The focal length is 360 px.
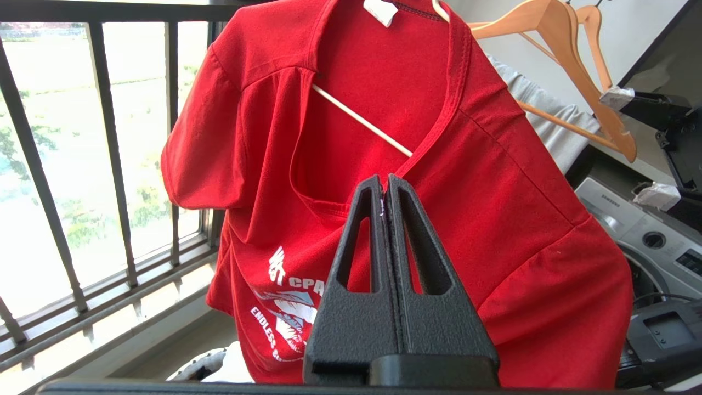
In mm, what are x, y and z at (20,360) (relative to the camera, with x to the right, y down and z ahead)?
(-823, 392, 893)

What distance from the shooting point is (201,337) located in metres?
1.363

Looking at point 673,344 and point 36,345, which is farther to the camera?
point 36,345

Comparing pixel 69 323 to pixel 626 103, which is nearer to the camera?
pixel 626 103

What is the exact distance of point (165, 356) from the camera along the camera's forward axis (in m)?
1.272

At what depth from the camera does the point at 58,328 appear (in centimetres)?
94.0

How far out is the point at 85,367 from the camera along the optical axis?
0.988 m

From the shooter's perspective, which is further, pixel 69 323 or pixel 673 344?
pixel 69 323

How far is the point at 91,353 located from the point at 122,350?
0.124 m

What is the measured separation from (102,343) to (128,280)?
7.12 inches

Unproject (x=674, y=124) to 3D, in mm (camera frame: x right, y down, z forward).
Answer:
(305, -75, 328)

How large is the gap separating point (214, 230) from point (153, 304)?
0.954 feet

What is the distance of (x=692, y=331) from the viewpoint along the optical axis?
423 mm

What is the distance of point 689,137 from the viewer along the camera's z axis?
1.056 feet

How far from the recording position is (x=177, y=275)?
1.174m

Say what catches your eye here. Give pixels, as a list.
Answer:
- garment [521,192]
- washing machine [647,235]

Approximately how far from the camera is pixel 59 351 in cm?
94.2

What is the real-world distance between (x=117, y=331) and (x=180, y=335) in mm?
327
